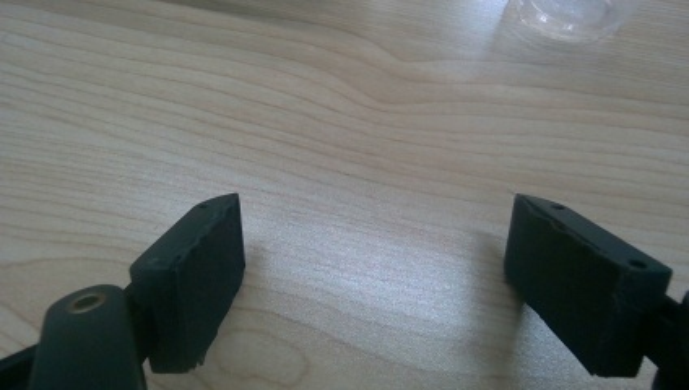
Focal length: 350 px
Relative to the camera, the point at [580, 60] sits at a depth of 15 cm.
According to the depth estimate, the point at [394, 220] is 11 cm from the camera.
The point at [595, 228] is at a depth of 7 cm.
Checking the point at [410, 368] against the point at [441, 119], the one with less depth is the point at [410, 368].
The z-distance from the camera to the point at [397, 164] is 12 cm.
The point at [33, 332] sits 10 cm from the camera.
